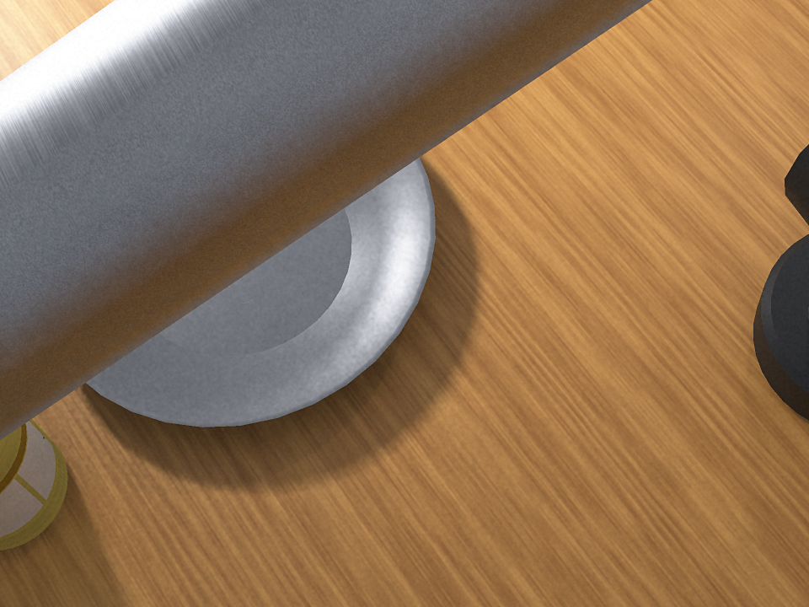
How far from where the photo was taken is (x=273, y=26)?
9.65 inches

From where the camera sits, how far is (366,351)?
677mm

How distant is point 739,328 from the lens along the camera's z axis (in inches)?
27.06

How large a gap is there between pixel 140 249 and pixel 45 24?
0.594 m

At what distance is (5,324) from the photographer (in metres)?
0.256

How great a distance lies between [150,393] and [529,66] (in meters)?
0.453

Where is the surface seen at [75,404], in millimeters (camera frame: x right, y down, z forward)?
(-167, 51, 701)

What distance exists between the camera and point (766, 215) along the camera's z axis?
2.337 ft

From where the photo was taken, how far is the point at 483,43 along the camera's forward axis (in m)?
0.251

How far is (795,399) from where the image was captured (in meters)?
0.652

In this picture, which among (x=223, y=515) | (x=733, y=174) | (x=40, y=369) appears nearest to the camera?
(x=40, y=369)

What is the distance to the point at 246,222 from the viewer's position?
0.259 meters

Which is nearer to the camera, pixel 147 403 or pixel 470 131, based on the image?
pixel 147 403

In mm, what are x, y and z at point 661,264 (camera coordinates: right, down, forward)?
(131, -20, 706)

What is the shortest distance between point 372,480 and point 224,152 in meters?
0.436

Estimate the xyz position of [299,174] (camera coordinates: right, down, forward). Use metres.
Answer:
(-0.019, -0.024, 0.256)

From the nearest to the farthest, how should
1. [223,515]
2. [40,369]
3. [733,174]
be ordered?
[40,369] < [223,515] < [733,174]

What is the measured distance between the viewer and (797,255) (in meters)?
0.663

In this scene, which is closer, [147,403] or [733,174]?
[147,403]

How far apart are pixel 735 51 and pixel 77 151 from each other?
572 millimetres

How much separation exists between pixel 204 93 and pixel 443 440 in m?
0.445

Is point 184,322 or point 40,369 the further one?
point 184,322

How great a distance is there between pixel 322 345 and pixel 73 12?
270mm
